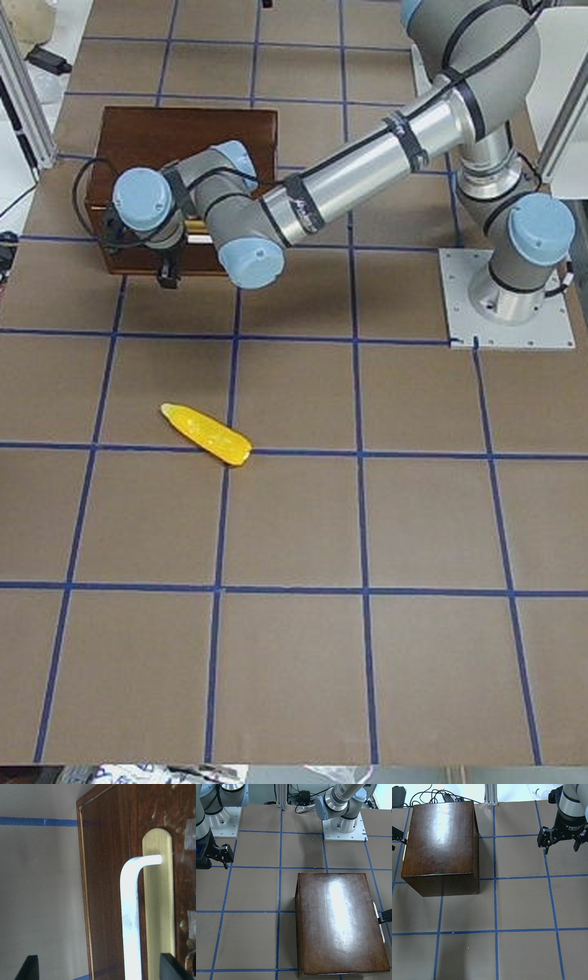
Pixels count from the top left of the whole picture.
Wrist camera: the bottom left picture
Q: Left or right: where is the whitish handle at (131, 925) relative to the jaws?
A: right
